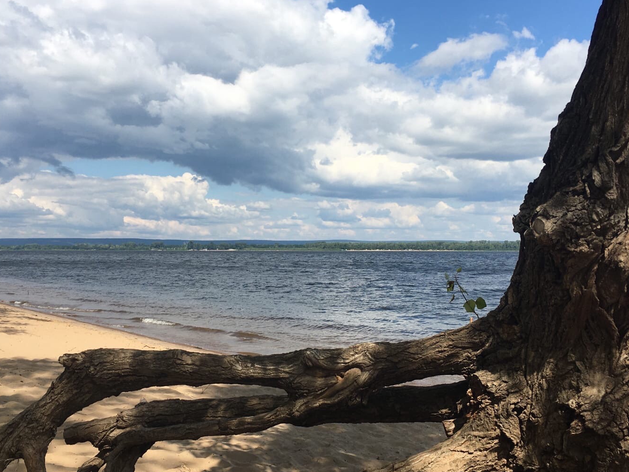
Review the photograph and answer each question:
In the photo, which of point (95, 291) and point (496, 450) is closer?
point (496, 450)

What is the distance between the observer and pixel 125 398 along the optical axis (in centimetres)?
820

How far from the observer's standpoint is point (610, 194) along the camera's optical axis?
88.0 inches

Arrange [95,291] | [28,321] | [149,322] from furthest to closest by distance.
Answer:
1. [95,291]
2. [149,322]
3. [28,321]

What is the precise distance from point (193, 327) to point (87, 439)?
17.1 metres

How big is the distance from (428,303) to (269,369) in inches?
1019

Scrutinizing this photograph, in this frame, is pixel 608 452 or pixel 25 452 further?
pixel 25 452

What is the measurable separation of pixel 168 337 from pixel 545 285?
53.1 feet

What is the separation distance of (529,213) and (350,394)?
120 cm

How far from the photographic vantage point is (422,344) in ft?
9.06

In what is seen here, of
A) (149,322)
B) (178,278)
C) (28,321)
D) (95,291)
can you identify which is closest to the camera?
(28,321)

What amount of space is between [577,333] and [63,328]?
16094 millimetres

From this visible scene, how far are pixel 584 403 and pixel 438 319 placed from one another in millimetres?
20386

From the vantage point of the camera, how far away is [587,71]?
252 centimetres

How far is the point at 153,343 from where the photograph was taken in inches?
593

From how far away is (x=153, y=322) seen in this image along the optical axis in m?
20.7

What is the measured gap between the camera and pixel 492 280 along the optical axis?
46.2m

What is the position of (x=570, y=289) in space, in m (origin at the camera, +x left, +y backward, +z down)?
(-1.04, -2.29, 0.22)

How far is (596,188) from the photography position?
227cm

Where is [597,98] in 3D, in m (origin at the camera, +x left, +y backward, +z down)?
(-1.20, -2.42, -0.58)

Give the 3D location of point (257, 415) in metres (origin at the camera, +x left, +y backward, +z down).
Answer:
(0.30, -2.82, 0.93)

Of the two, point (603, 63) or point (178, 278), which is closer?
point (603, 63)

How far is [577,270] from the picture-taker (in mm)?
2246
